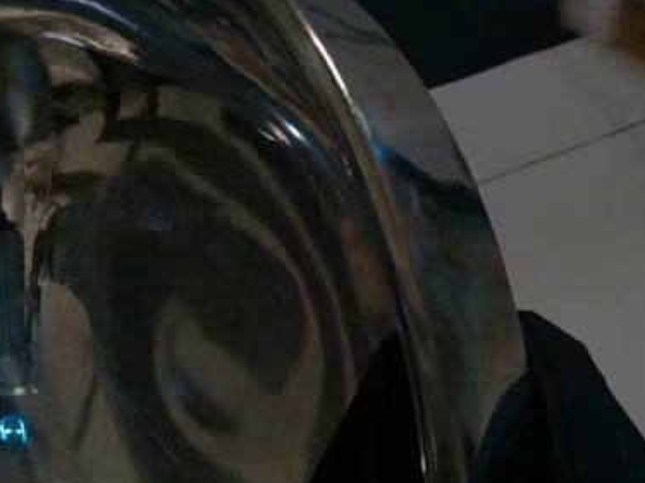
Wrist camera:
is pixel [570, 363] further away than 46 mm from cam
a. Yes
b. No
a

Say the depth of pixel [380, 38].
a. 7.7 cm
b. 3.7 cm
a

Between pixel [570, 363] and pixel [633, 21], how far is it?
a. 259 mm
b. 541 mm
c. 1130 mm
c

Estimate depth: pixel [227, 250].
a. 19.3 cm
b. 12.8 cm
b

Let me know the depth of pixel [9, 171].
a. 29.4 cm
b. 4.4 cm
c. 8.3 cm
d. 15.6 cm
d

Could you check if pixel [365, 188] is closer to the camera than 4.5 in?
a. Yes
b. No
a

